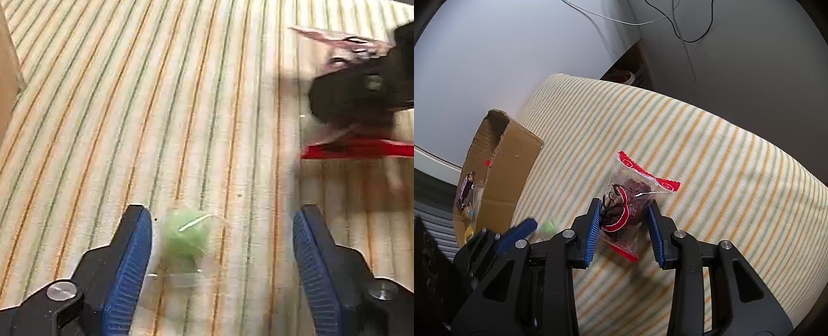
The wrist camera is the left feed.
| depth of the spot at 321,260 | 3.6 inches. |
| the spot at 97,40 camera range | 7.7 inches. |
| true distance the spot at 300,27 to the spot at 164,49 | 3.0 inches. |
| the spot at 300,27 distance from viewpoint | 8.1 inches. |
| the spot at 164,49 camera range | 7.6 inches. |
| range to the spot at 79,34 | 7.8 inches. |
